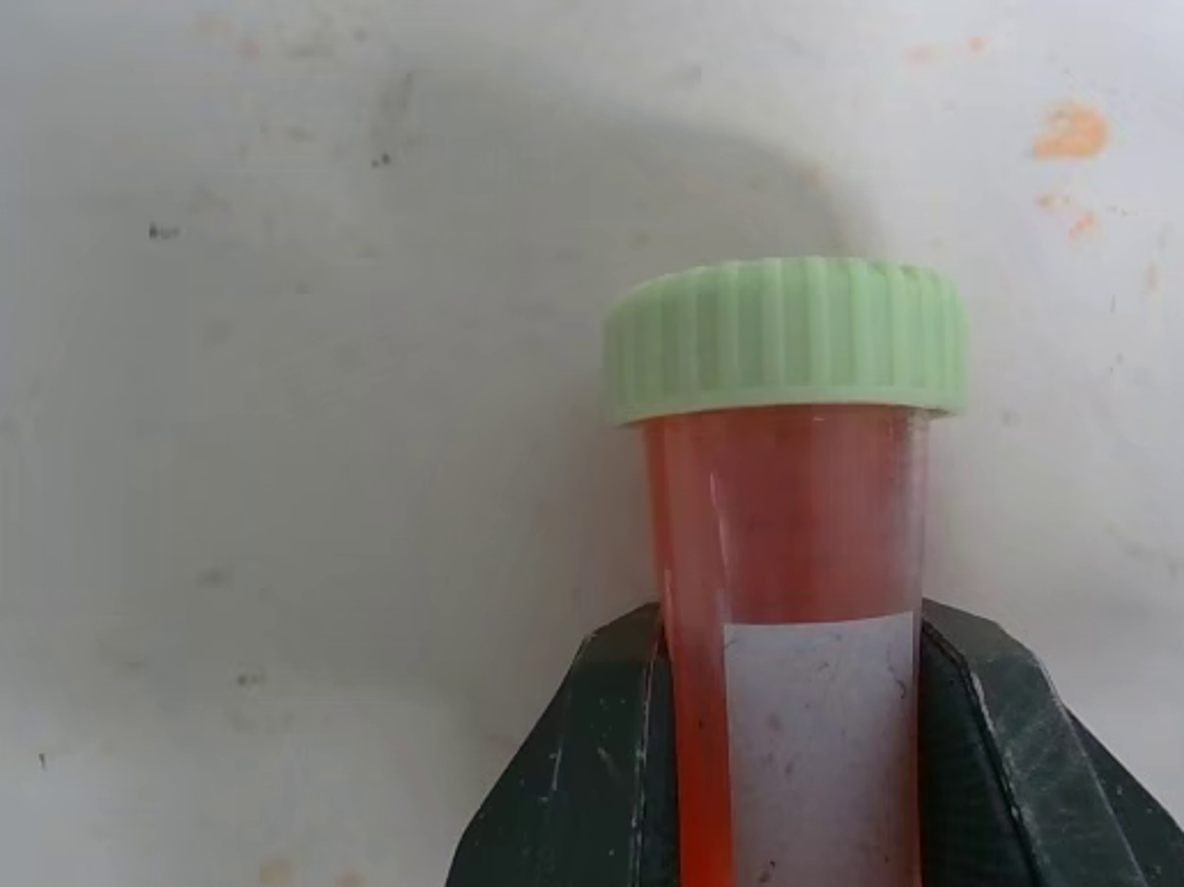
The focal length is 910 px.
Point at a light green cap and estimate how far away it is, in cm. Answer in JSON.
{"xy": [801, 332], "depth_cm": 7.3}
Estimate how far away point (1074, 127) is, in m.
0.106
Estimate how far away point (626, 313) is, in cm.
8.0
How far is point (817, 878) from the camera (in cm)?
8.0
